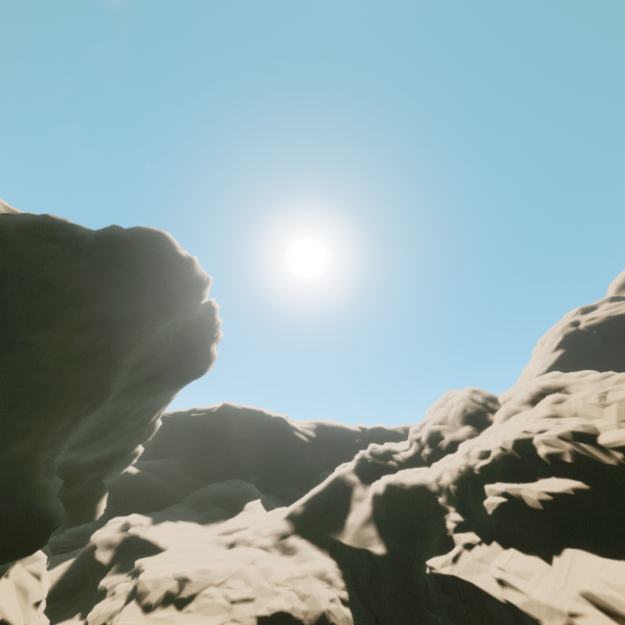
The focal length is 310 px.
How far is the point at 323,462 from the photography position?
5303 cm

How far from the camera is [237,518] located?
29484 mm

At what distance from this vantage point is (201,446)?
4734cm

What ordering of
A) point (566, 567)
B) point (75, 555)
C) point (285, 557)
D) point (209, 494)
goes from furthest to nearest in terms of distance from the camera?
point (209, 494)
point (75, 555)
point (285, 557)
point (566, 567)

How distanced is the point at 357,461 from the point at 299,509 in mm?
8056

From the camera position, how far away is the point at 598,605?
35.0 ft

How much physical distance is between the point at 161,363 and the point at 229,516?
19.5 m

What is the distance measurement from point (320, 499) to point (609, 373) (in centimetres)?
2525

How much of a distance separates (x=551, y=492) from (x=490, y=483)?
4.35m

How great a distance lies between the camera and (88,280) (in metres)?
15.1

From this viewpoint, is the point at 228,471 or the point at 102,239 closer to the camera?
the point at 102,239

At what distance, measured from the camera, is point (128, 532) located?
25.8 metres

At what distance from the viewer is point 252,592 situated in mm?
19297

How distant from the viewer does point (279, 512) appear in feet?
96.4

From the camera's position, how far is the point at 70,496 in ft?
75.4

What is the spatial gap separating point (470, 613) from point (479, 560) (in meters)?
2.60

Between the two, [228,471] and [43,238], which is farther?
[228,471]

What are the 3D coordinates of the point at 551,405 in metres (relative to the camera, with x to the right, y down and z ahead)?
(16.96, 6.63, 22.20)

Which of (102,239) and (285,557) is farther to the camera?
(285,557)

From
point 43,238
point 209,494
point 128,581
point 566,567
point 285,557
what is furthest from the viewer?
point 209,494

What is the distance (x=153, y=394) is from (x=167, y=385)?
106 centimetres

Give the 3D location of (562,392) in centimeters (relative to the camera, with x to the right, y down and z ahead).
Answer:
(1844, 588, 2309)

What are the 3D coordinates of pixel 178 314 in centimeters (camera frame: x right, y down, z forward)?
(-1053, 19, 2452)
